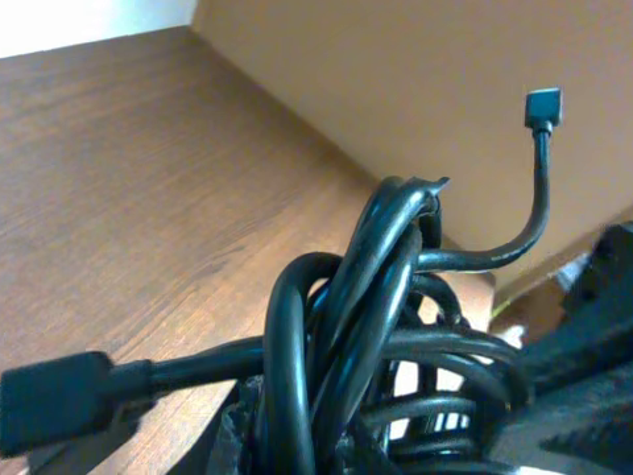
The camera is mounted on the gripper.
Camera distance of the spot at pixel x=147, y=334?
A. 30.3 centimetres
B. 43.1 centimetres
C. 21.2 centimetres
Answer: B
Camera distance of the spot at pixel x=350, y=333?
A. 34.6 centimetres
B. 8.7 centimetres
C. 68.9 centimetres
D. 17.4 centimetres
Answer: B
Camera distance of the spot at pixel x=445, y=112?
A. 17.9 centimetres
B. 36.6 centimetres
C. 74.8 centimetres
D. 8.8 centimetres
Answer: C
Camera distance of the spot at pixel x=628, y=294?
A. 8.8 centimetres
B. 21.5 centimetres
C. 13.7 centimetres
Answer: C
Camera distance of the spot at pixel x=166, y=139?
A. 173.8 centimetres
B. 62.5 centimetres
C. 37.5 centimetres
D. 104.2 centimetres
Answer: B
Camera distance of the spot at pixel x=193, y=308?
A. 25.5 centimetres
B. 47.6 centimetres
C. 88.9 centimetres
Answer: B
Tell me how far into the scene the spot at pixel x=106, y=103 sits, measured from the camera.
A. 117.0 centimetres
B. 224.7 centimetres
C. 60.9 centimetres
Answer: C
